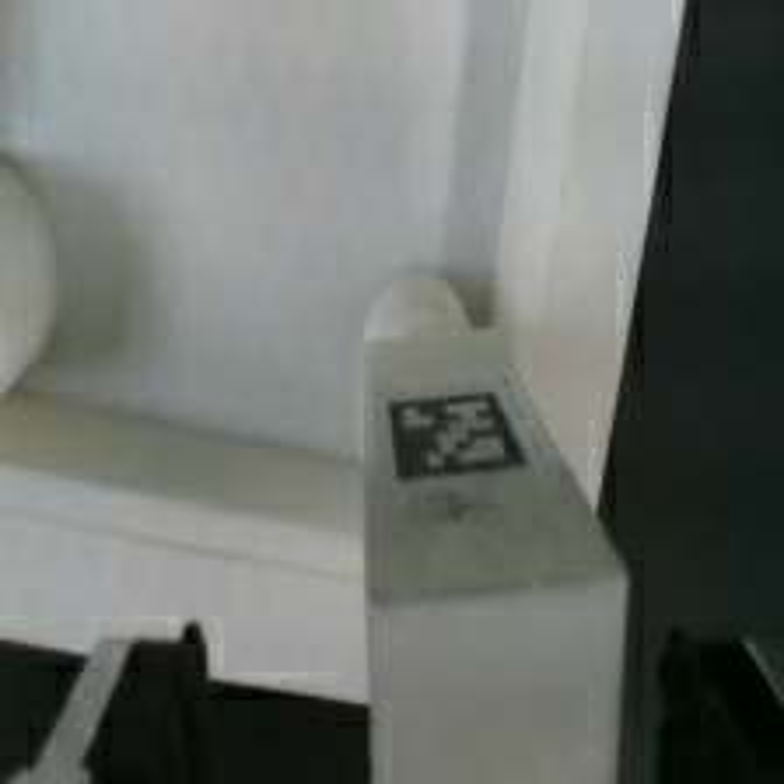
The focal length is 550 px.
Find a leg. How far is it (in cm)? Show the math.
Position in the image: (474, 526)
Endpoints: (369, 556), (614, 556)
Size in the image = 614 - 369 = 245 px
Actual size: about 3.2 cm
Depth = focal length * actual size / size in the image = 550 * 3.2 / 245 = 7.2 cm
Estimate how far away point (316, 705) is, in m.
0.181
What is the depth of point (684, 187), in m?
0.158
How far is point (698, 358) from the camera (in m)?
0.168
